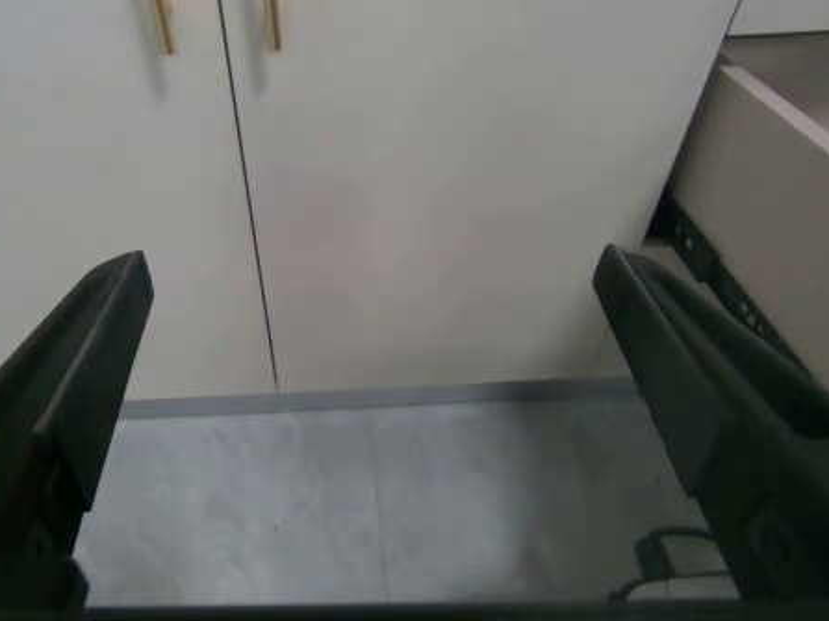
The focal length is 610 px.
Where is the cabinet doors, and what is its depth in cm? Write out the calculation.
Position in the image: (446, 158)
Edge pixels: (251, 172), (666, 172)
Span in the image = 666 - 251 = 415 px
Actual span ≈ 39.8 cm
Distance from the camera = focal length × actual span / span in the image = 610 × 39.8 / 415 = 58.5 cm
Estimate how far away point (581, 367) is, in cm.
78.6
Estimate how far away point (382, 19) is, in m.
0.468
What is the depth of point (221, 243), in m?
0.607
